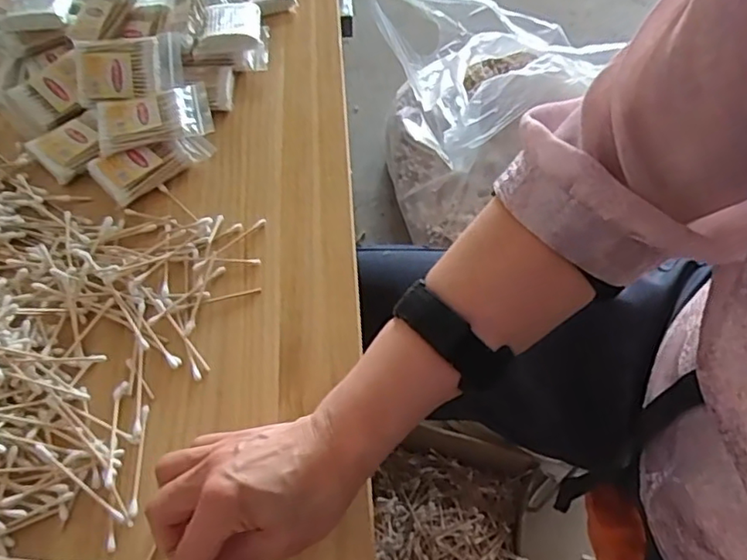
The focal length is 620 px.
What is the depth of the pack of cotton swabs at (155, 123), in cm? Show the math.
Edges: (98, 130), (209, 107)
Physical span ≈ 10.0 cm
Span in the image = sqrt((209 - 98)^2 + (130 - 107)^2) = 113 px
Depth = focal length * physical span / span in the image = 620 * 10.0 / 113 = 54.9 cm
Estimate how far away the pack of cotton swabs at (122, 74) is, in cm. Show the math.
Edges: (76, 76), (182, 64)
Physical span ≈ 9.8 cm
Span in the image = sqrt((182 - 76)^2 + (76 - 64)^2) = 107 px
Depth = focal length * physical span / span in the image = 620 * 9.8 / 107 = 56.8 cm
